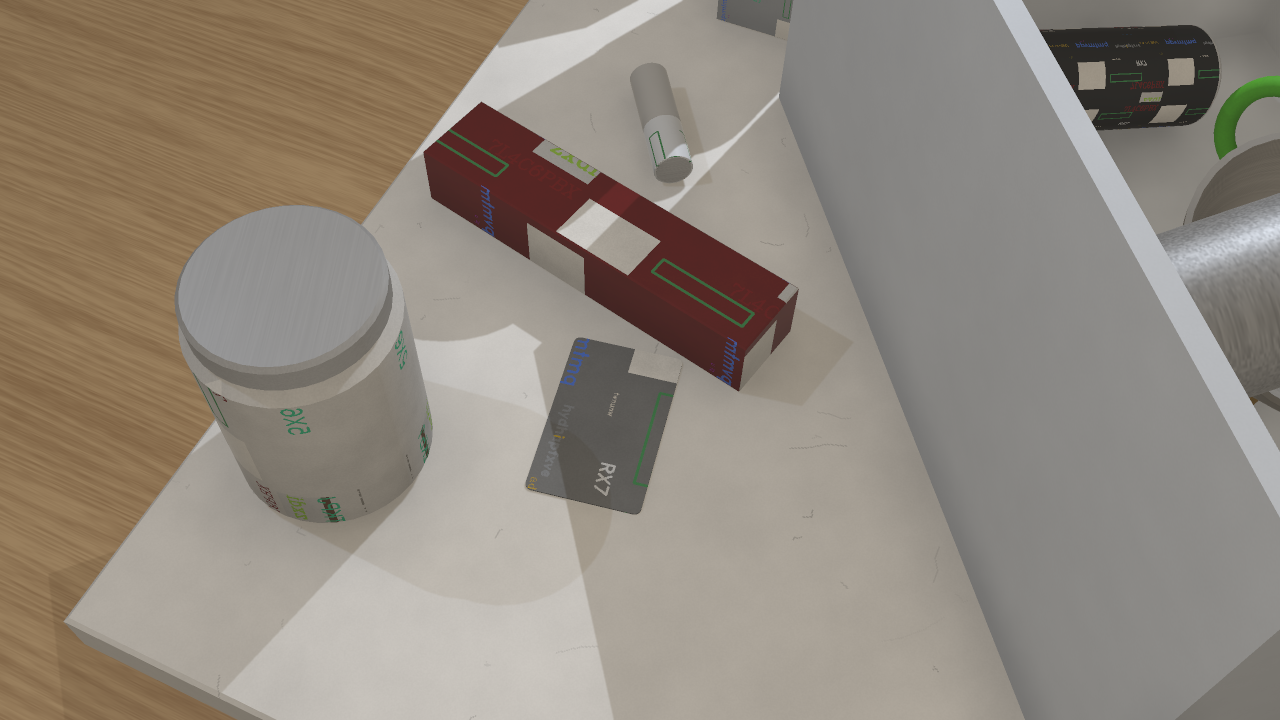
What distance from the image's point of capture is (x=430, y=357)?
617 millimetres

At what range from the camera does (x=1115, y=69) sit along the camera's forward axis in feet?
2.128

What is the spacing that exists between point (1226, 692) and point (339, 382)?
1.051 ft

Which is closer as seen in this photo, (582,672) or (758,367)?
(582,672)

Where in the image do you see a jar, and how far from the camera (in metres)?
(306, 361), 0.469 metres

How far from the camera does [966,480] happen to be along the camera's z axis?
1.777 feet

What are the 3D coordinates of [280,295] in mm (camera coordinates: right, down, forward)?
(-136, -24, 485)

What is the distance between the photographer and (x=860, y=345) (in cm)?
62.6

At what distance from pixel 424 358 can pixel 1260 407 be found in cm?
39.8

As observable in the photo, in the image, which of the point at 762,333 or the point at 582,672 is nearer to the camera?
the point at 582,672

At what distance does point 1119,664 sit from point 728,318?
9.10 inches

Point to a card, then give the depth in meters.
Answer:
[605,426], 0.597 meters

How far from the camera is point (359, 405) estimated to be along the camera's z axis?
19.63 inches

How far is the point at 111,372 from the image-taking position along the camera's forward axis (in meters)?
1.324

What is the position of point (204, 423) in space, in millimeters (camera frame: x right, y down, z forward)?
(-439, 64, 1292)

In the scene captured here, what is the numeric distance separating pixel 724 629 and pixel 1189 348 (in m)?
0.248

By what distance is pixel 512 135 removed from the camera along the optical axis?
64.8 cm

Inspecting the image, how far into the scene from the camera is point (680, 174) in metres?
0.676

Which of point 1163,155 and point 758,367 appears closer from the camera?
point 758,367
